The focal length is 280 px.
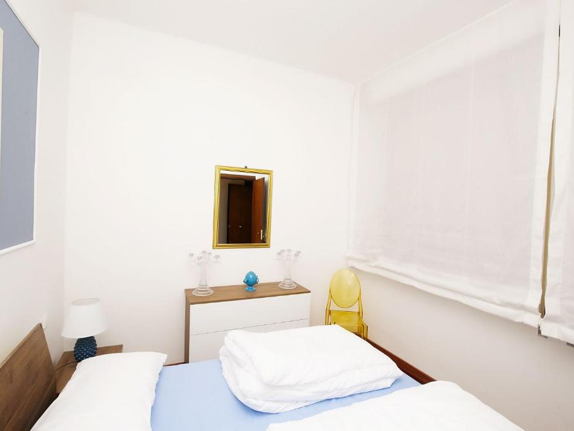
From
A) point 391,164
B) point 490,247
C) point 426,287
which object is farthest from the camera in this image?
point 391,164

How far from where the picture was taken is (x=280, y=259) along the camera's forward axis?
2.89 meters

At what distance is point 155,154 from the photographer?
235cm

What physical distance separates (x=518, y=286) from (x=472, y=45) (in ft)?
5.66

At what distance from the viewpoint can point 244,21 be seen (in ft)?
7.09

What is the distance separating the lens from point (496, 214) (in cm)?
186

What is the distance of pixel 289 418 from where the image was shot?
1.25 meters

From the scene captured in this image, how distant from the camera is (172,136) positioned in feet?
7.89

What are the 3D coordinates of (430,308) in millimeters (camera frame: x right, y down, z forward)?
(1233, 796, 2383)

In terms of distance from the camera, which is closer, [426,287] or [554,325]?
[554,325]

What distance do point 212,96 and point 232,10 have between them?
71 cm

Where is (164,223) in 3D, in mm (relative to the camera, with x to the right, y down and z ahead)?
(-1074, 66, 2394)

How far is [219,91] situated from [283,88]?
673 millimetres

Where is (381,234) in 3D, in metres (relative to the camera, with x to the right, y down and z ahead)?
(0.94, 0.19, 2.77)

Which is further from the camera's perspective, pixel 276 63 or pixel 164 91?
pixel 276 63

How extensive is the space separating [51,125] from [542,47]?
9.93ft

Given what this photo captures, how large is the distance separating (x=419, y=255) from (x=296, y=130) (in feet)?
5.62

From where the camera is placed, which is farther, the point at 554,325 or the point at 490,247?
the point at 490,247

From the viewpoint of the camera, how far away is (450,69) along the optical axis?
2188mm

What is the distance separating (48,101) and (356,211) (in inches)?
109

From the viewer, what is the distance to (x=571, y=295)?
1505 mm

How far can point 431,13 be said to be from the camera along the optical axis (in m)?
1.98

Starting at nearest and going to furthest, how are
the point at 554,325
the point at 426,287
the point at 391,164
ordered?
the point at 554,325
the point at 426,287
the point at 391,164
